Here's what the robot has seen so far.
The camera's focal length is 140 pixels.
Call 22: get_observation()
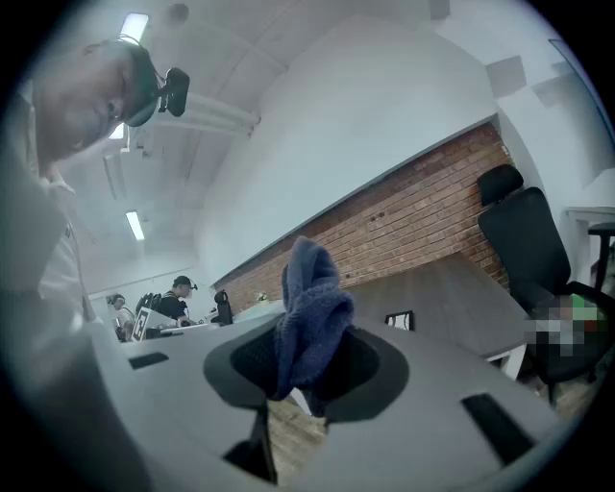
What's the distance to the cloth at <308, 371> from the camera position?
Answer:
Roughly 7.0 cm.
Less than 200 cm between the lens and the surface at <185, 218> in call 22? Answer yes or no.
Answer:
No.
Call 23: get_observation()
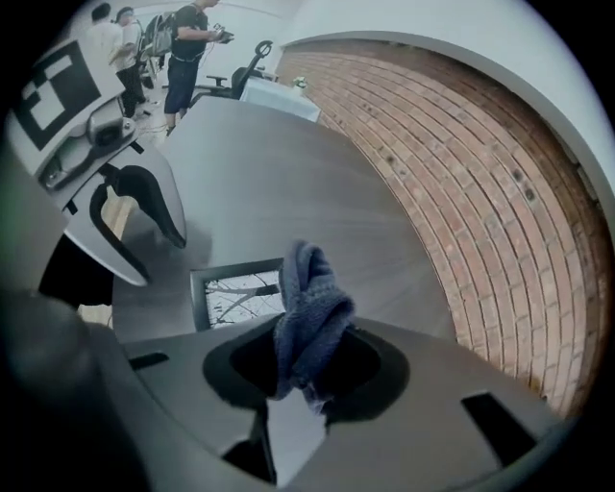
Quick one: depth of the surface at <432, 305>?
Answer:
Roughly 34.1 cm.
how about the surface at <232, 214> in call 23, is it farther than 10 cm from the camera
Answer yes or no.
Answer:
Yes.
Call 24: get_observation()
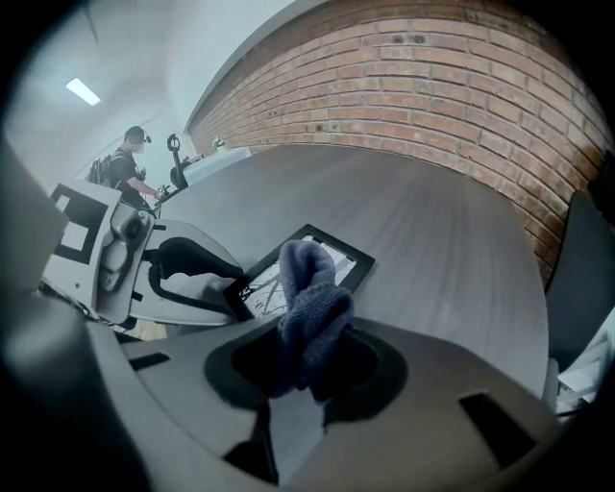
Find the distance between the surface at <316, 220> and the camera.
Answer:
Roughly 24.6 cm.
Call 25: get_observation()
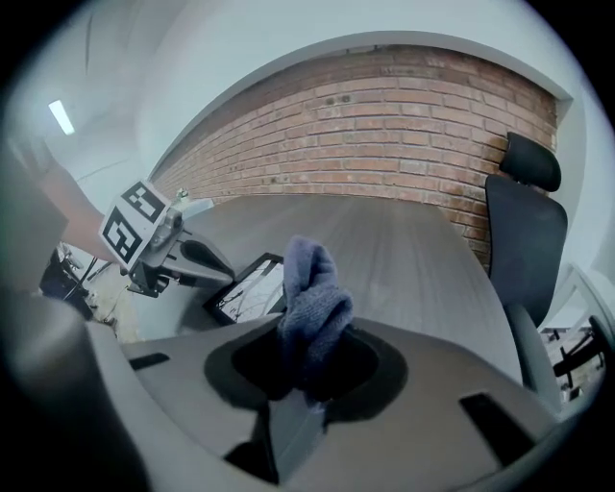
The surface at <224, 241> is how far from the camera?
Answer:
Roughly 39.1 cm.
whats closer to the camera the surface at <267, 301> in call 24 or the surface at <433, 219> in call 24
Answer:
The surface at <267, 301> in call 24.
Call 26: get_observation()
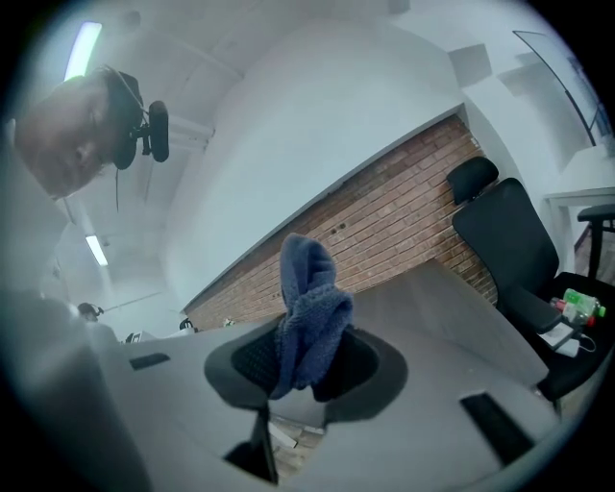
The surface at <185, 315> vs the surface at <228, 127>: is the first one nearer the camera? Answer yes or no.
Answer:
No.
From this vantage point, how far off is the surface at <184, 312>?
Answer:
Roughly 283.8 cm.
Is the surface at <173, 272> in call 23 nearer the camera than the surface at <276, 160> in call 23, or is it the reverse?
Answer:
The surface at <173, 272> in call 23.
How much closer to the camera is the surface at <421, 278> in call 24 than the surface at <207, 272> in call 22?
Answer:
322.3 cm.
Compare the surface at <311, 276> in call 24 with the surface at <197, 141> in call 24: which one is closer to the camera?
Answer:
The surface at <311, 276> in call 24.
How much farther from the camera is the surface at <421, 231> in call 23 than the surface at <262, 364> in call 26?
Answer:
42.6 cm.
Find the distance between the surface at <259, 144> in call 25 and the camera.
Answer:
Roughly 74.9 cm.
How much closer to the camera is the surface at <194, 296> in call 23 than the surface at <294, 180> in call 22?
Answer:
107.7 cm.
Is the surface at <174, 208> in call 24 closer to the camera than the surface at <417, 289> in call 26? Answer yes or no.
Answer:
Yes.
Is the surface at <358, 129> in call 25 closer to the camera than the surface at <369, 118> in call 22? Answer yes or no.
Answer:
Yes.
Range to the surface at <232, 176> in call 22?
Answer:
Roughly 183.2 cm.
